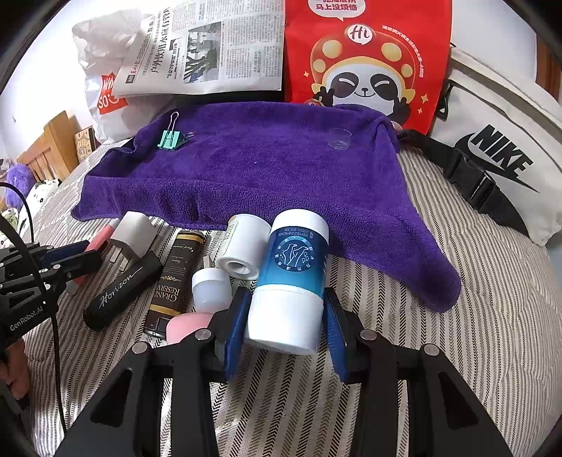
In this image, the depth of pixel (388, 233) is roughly 116 millimeters.
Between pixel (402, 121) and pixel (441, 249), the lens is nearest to pixel (441, 249).
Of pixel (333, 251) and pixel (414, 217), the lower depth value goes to pixel (414, 217).
